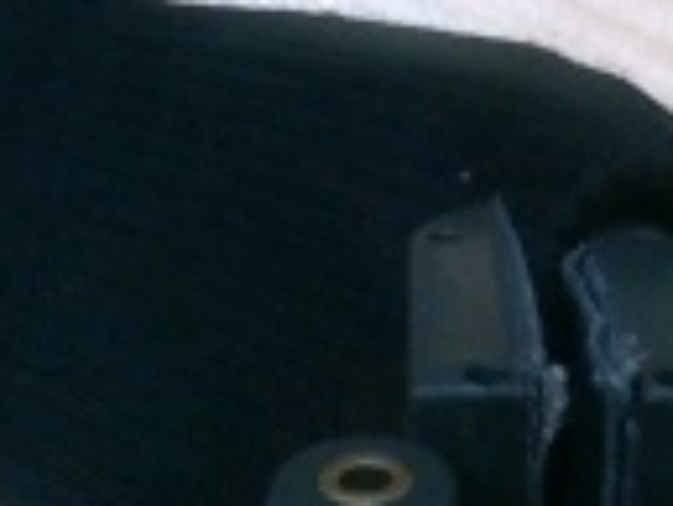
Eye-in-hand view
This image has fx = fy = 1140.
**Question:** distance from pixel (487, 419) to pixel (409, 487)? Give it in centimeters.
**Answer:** Approximately 0.8cm

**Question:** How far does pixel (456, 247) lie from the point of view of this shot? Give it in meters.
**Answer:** Approximately 0.099m

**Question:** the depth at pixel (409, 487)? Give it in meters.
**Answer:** Approximately 0.073m

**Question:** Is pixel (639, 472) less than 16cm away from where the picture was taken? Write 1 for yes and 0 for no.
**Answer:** 1

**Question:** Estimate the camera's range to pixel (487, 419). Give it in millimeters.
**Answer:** Approximately 77mm

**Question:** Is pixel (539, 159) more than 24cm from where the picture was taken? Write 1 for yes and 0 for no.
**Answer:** 0

